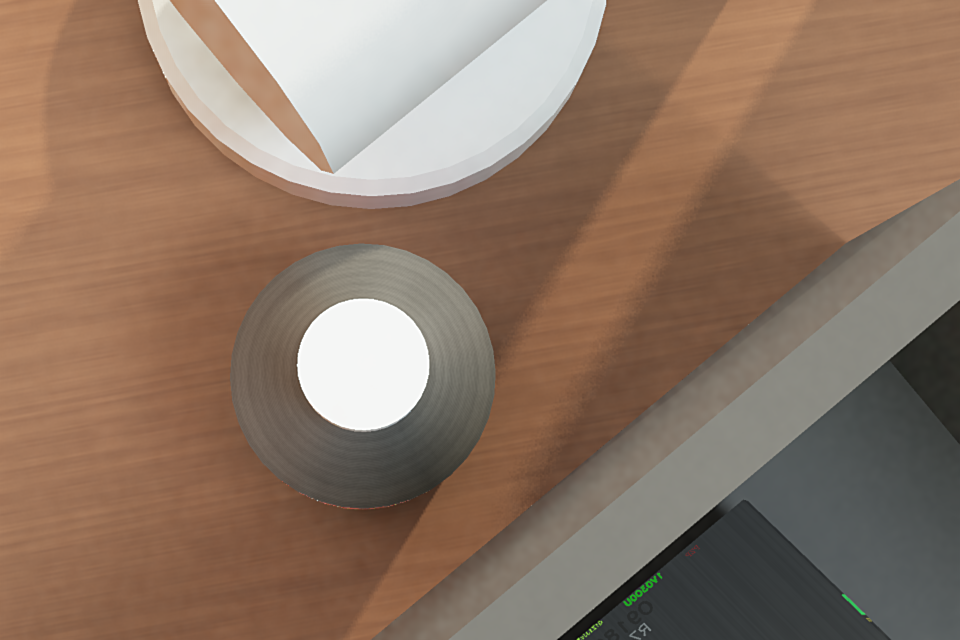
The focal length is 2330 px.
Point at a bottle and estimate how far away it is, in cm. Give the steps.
Pixel: (362, 376)
Edge pixels: (254, 301), (471, 450)
Size in the image = sqrt((471 - 254)^2 + (450 - 301)^2) = 263 px
Actual size ≈ 6.5 cm
Depth = focal length * actual size / size in the image = 2330 * 6.5 / 263 = 57.6 cm
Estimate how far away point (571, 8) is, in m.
0.646
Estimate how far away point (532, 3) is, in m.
0.551
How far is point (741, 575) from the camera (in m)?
0.627
